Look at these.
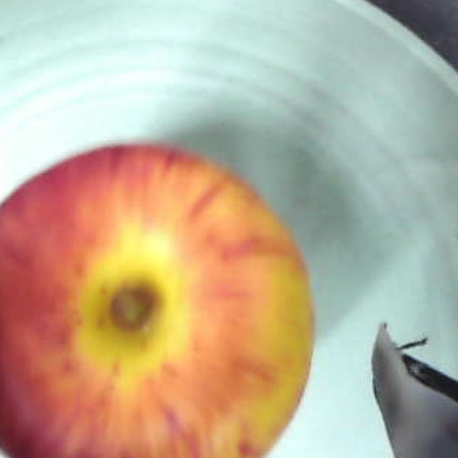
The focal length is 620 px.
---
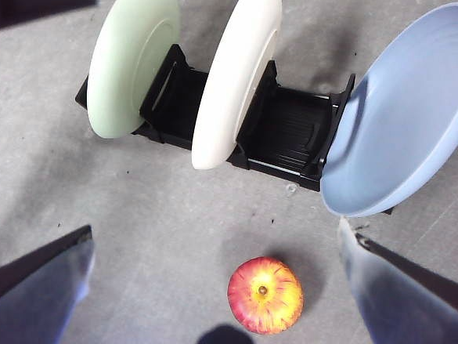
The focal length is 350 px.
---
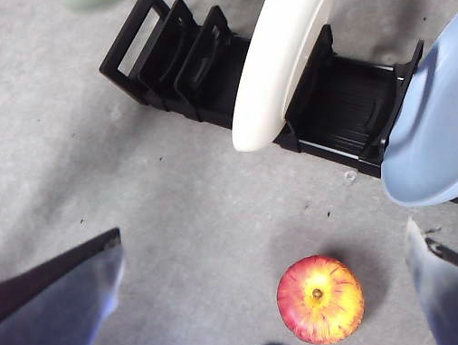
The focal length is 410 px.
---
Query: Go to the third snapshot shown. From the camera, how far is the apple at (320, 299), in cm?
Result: 32.6
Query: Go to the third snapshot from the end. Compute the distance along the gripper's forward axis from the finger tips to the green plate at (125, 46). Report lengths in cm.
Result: 6.1
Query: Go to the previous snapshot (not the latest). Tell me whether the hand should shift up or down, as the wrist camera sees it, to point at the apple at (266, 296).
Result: down
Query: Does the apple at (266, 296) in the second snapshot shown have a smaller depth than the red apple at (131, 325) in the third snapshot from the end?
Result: no
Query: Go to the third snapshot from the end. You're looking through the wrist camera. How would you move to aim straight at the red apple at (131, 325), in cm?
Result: 0.5 to the left and 2.1 up
